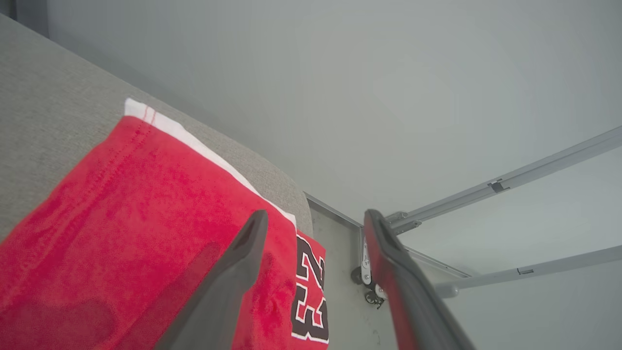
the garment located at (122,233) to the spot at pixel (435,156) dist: 0.647 m
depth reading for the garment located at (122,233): 0.117 m
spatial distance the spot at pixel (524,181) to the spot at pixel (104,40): 1.018 m
